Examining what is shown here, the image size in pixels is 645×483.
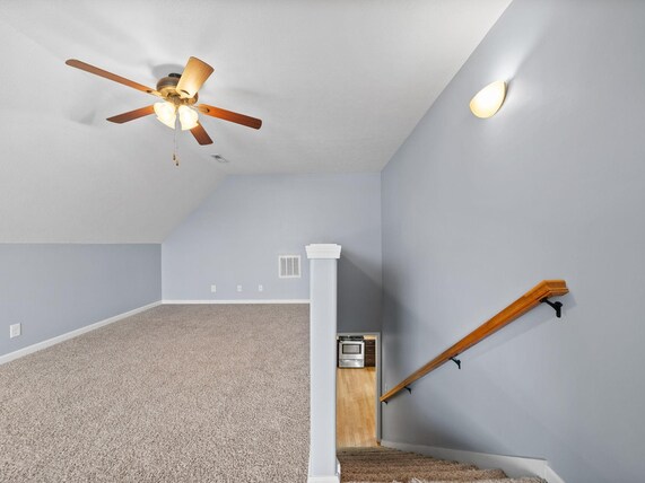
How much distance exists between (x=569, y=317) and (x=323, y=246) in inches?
39.6

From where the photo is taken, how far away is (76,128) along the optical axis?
203 cm

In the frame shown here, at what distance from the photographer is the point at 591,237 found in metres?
0.93

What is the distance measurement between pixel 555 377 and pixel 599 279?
0.47 meters

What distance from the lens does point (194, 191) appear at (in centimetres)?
401

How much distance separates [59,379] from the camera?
2.03 meters

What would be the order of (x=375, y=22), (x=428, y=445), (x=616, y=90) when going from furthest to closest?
(x=428, y=445) > (x=375, y=22) > (x=616, y=90)

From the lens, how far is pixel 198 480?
3.87 feet

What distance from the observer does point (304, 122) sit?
260cm

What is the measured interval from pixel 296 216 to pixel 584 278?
382 centimetres

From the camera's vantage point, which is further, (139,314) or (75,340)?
(139,314)

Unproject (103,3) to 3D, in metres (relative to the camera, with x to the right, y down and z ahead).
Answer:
(-1.11, -1.20, 1.34)

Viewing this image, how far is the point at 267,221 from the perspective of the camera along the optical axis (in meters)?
4.48

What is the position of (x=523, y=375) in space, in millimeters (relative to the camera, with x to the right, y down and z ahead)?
(973, 647, 1258)

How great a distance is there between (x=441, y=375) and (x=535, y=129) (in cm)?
187

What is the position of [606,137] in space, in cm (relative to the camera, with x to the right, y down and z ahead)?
(96, -35, 88)

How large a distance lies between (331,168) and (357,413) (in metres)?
4.25

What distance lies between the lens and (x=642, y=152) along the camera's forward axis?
0.77 metres

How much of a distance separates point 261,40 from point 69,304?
132 inches

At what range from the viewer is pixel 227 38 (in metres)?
1.54

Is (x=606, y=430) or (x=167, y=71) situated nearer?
(x=606, y=430)

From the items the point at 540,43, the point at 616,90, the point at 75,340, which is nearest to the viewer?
the point at 616,90

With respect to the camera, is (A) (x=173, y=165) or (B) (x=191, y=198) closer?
(A) (x=173, y=165)
